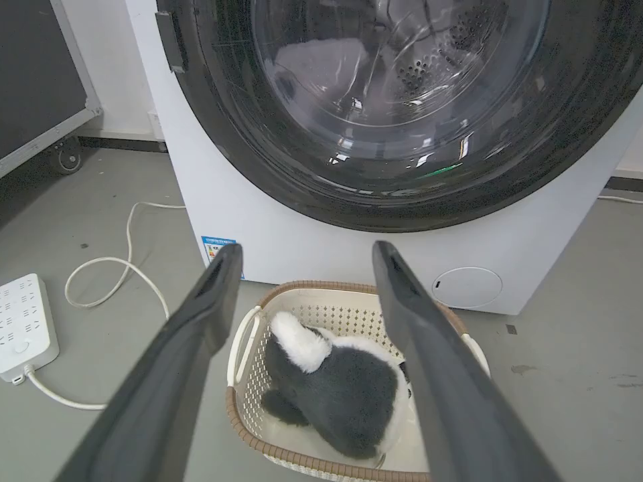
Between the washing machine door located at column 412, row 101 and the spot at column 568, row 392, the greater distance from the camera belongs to the spot at column 568, row 392.
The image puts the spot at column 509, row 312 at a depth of 0.608m.
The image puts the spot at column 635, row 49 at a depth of 0.278m.
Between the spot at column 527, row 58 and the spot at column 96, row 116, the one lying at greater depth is the spot at column 96, row 116.
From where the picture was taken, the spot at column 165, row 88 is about 0.415m away.
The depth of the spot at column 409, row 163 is 0.421m.
